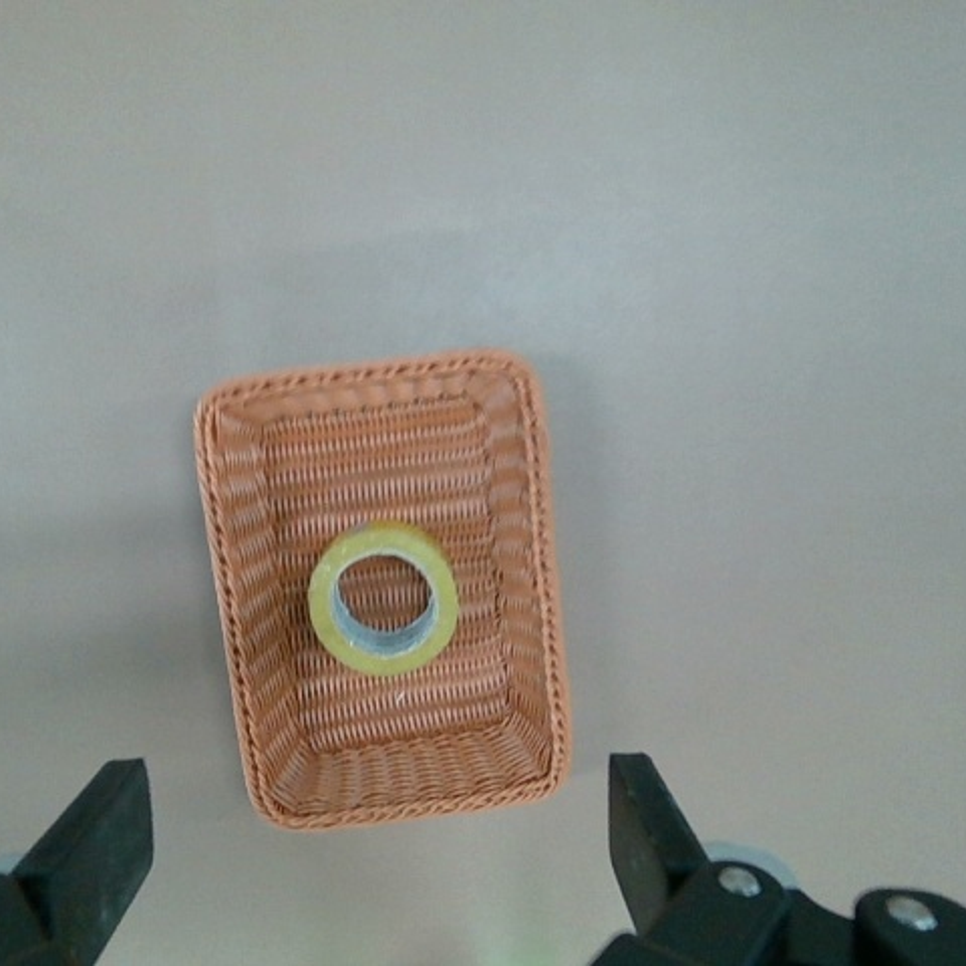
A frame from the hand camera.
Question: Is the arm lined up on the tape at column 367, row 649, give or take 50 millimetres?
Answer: no

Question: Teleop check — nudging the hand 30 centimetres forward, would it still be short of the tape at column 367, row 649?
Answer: yes

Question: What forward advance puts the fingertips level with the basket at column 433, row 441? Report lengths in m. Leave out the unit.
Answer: 0.442

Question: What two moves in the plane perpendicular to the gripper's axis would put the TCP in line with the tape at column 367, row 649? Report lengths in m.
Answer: 0.033 left, 0.109 down

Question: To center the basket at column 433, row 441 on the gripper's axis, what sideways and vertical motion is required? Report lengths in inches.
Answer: 0.6 right, 1.7 up

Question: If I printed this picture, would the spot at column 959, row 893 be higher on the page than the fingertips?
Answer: no

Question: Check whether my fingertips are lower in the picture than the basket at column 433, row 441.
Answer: yes

